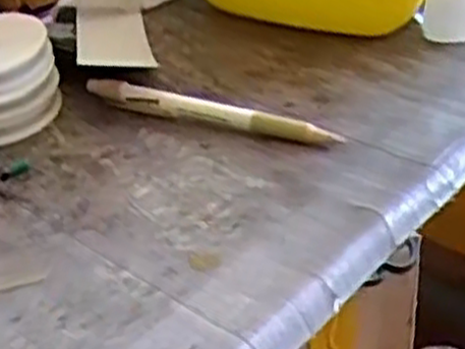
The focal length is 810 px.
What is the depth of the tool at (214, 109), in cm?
39.8
